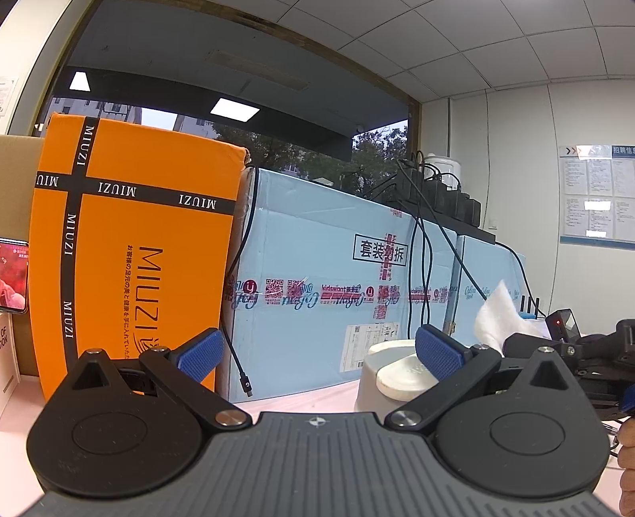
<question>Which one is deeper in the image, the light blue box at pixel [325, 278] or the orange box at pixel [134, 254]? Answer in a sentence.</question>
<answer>Of the orange box at pixel [134, 254] and the light blue box at pixel [325, 278], the more distant from the viewpoint is the light blue box.</answer>
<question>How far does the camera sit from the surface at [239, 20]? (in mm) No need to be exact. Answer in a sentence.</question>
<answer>Relative to the camera, the surface at [239, 20] sits at a depth of 1840 mm.</answer>
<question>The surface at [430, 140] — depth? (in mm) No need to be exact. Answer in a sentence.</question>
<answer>The surface at [430, 140] has a depth from the camera of 2905 mm.</answer>
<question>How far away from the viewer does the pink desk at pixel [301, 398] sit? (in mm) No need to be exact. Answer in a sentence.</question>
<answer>The pink desk at pixel [301, 398] lies at roughly 383 mm from the camera.</answer>
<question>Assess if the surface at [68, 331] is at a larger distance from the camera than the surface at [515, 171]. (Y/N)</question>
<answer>N</answer>
